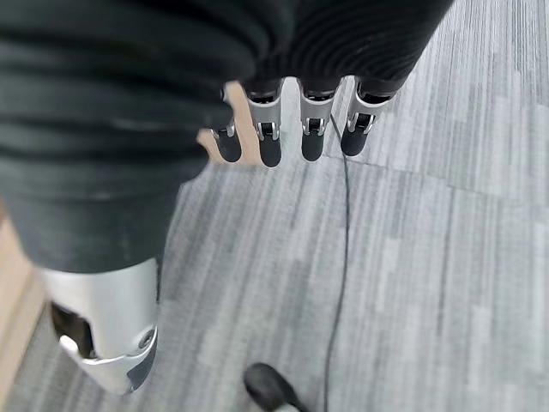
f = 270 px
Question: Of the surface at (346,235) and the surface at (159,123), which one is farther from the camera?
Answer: I'd go with the surface at (346,235).

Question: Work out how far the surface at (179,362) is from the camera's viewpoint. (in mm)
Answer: About 561 mm from the camera.

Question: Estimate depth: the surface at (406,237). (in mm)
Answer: 596 mm.

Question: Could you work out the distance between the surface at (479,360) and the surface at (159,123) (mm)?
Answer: It comes to 706 mm.

